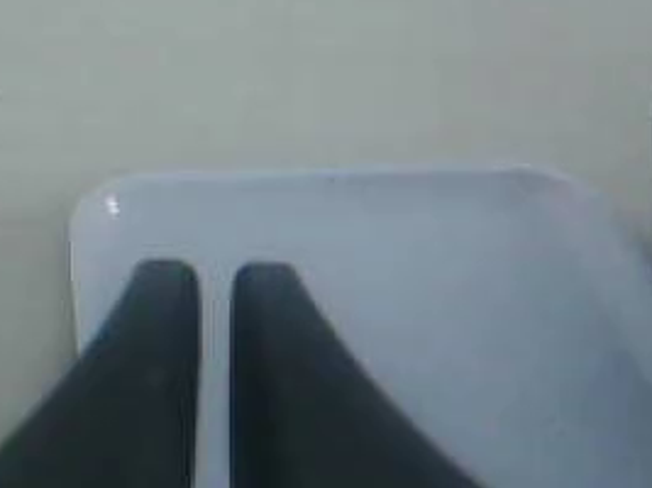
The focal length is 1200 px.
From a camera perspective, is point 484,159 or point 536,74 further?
point 536,74

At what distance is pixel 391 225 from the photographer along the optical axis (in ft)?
1.443

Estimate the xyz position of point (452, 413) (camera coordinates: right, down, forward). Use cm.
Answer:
(3.7, 4.9, 37.4)

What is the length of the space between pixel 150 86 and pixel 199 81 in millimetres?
21

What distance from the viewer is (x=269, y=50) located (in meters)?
0.527

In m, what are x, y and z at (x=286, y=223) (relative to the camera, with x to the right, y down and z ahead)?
(-0.014, -0.007, 0.432)

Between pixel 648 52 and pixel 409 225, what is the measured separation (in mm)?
195

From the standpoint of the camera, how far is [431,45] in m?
0.550

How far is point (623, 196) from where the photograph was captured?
47.3 cm

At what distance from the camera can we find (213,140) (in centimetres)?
46.6

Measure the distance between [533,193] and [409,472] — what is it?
389 mm

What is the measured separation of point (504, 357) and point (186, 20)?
23.0cm

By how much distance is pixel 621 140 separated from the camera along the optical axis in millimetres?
505

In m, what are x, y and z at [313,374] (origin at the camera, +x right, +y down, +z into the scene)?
(-0.001, 0.010, 0.095)

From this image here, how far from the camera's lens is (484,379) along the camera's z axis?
0.386 m

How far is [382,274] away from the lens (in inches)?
16.49

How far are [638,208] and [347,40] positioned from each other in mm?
151

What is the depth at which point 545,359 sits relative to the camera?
15.62 inches

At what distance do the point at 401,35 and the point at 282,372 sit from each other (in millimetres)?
472
